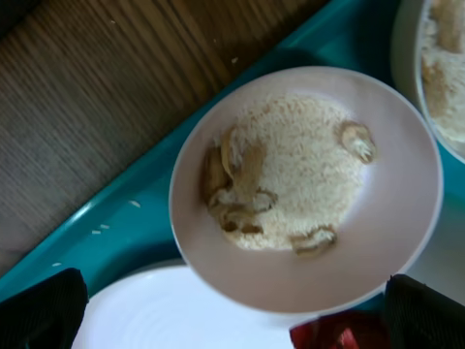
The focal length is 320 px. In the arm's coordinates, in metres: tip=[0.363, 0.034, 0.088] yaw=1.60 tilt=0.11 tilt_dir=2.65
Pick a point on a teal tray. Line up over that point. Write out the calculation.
Teal tray: at (113, 237)
Spot straight below the gripper: (226, 190)
Error right in the picture ≈ -0.069 m
Error up in the picture ≈ -0.041 m
Picture right, in the arm's axes = (cos(yaw), sin(yaw)) = (cos(1.60), sin(1.60)) = (-0.029, 1.000)
Picture up, in the arm's axes = (-sin(yaw), cos(yaw)) = (-1.000, -0.029)
Move = error right × picture right + error up × picture up = -0.069 × (-0.029, 1.000) + (-0.041) × (-1.000, -0.029) = (0.043, -0.068) m
New position = tip + move = (0.363, 0.034) + (0.043, -0.068) = (0.406, -0.034) m
Length of the move = √(0.043² + (-0.068)²) = 0.080 m
Lined up already (within 0.02 m)? 0.080 ≥ 0.02, so no
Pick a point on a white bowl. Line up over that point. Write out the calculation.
White bowl: at (279, 282)
Spot straight below the gripper: (226, 190)
Error right in the picture ≈ 0.029 m
Error up in the picture ≈ -0.050 m
Picture right, in the arm's axes = (cos(yaw), sin(yaw)) = (cos(1.60), sin(1.60)) = (-0.029, 1.000)
Picture up, in the arm's axes = (-sin(yaw), cos(yaw)) = (-1.000, -0.029)
Move = error right × picture right + error up × picture up = 0.029 × (-0.029, 1.000) + (-0.050) × (-1.000, -0.029) = (0.049, 0.030) m
New position = tip + move = (0.363, 0.034) + (0.049, 0.030) = (0.412, 0.064) m
Length of the move = √(0.049² + 0.030²) = 0.057 m
Lined up already (within 0.02 m)? 0.057 ≥ 0.02, so no
